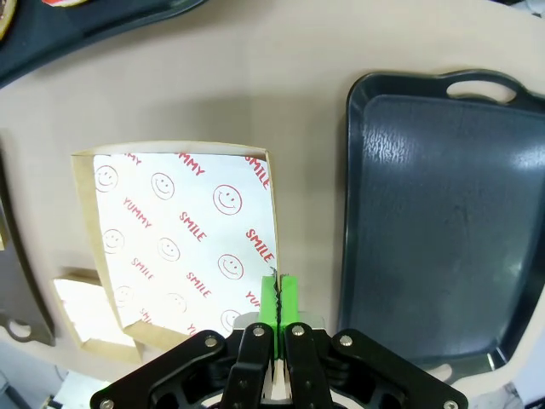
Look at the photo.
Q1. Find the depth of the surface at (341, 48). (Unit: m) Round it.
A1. About 0.25 metres

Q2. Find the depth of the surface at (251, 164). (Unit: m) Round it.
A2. About 0.14 metres

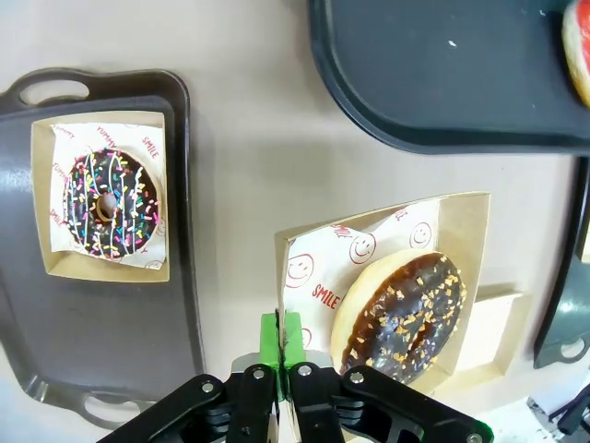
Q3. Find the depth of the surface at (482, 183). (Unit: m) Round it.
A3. About 0.33 metres

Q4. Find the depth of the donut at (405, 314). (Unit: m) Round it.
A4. About 0.15 metres

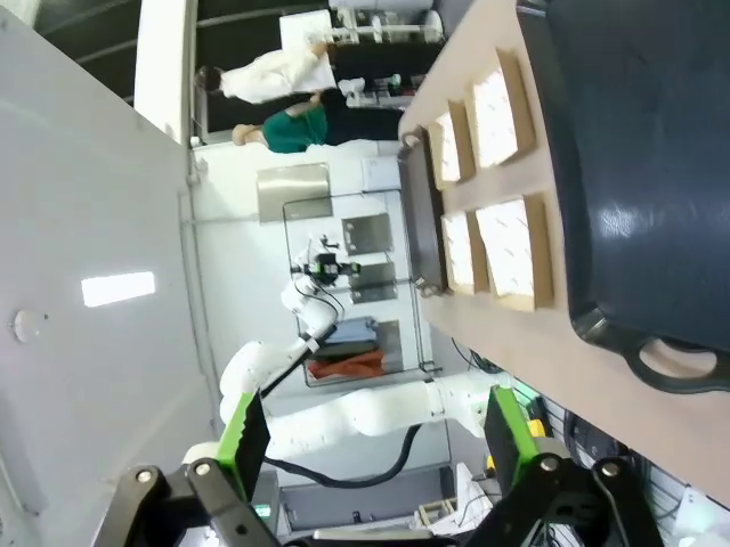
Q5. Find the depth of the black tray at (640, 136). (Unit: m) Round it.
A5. About 0.27 metres

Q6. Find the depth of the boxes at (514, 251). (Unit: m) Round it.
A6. About 0.51 metres

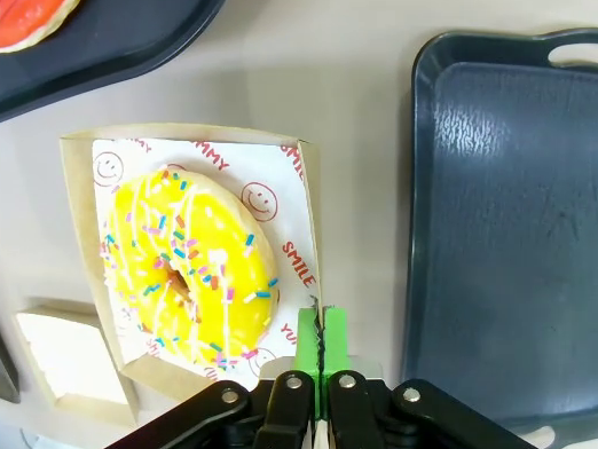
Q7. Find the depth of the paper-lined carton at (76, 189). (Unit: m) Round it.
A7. About 0.17 metres

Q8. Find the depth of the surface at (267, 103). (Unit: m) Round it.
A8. About 0.28 metres

